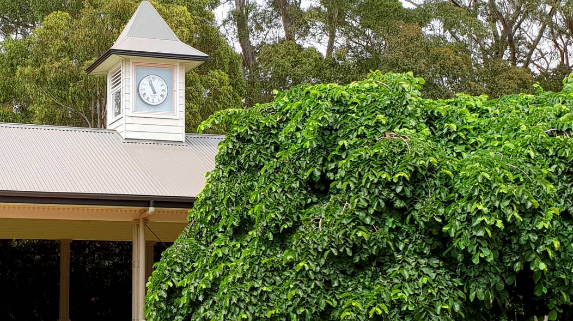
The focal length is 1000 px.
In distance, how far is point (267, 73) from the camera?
32500 mm

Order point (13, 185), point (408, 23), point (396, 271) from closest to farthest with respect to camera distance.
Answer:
point (396, 271)
point (13, 185)
point (408, 23)

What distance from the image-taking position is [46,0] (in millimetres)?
29028

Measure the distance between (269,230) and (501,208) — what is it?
2.59m

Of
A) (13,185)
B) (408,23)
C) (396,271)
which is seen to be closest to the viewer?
(396,271)

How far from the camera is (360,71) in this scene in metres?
32.9

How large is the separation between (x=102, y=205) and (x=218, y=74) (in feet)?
41.5

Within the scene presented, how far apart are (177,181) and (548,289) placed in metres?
7.05

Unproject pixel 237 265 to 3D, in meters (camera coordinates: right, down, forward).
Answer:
(-0.57, 1.22, 11.69)

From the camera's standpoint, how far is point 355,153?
11.4 metres

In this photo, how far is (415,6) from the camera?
1426 inches

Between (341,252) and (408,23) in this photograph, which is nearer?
(341,252)

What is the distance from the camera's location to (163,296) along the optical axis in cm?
1254

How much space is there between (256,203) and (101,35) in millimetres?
16440

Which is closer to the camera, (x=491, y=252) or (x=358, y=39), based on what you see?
(x=491, y=252)

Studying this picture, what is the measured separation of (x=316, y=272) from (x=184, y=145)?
29.2 ft

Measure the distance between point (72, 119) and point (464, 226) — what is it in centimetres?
1953

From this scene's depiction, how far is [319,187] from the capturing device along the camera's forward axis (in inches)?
474

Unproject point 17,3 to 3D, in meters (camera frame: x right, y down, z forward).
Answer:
(-8.47, -4.97, 30.87)

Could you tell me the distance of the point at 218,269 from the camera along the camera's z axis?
12.0 m

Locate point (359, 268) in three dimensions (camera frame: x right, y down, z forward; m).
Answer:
(0.80, 1.21, 11.30)

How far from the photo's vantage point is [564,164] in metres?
11.6

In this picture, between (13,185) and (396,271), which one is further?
(13,185)
